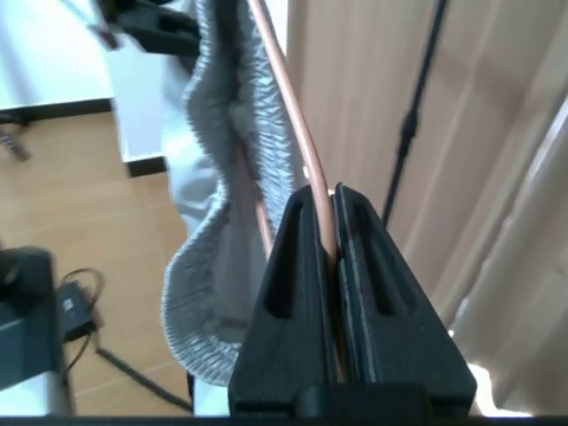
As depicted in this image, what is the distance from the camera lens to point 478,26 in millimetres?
768

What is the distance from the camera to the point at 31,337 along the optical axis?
0.463m

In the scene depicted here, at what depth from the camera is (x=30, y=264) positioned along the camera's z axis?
0.544 metres

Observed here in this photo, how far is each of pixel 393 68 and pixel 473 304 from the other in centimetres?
67.1

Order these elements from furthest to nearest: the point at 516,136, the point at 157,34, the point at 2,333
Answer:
the point at 516,136
the point at 2,333
the point at 157,34

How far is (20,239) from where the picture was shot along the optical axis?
1.882 m

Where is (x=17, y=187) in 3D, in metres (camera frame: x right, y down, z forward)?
(-1.507, -0.144, 2.214)

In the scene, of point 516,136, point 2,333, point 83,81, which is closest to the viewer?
point 2,333

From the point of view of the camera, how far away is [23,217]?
201.8 cm

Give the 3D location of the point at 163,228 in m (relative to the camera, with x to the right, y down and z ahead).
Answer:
(-0.593, 0.079, 1.936)

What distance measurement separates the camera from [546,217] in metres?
0.750

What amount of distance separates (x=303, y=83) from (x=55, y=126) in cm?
212.3

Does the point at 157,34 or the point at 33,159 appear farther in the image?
the point at 33,159

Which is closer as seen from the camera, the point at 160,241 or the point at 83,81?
the point at 160,241

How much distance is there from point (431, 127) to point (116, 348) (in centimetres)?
132.2

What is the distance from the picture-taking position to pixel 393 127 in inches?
42.84

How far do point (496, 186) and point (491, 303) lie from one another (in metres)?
0.322

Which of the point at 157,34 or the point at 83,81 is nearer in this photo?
the point at 157,34

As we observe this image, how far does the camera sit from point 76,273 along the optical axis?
173.0 cm

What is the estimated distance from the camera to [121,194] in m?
2.168

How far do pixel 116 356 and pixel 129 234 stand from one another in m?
0.664

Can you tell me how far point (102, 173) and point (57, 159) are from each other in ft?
1.200

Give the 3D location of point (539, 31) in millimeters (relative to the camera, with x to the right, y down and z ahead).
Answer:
(447, -319, 648)
